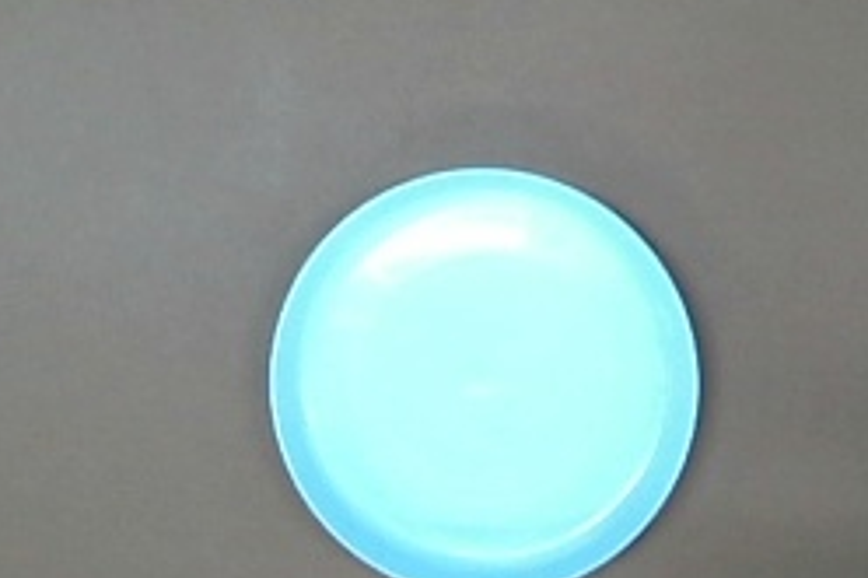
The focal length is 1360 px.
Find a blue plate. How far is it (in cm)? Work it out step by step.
Location: (484, 355)
Edge pixels: (271, 383), (698, 383)
Span in the image = 698 - 271 = 427 px
Physical span ≈ 18.6 cm
Depth = focal length × physical span / span in the image = 1360 × 18.6 / 427 = 59.2 cm
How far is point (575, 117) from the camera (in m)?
0.597
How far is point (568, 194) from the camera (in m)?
0.582
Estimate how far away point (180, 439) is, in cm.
61.6
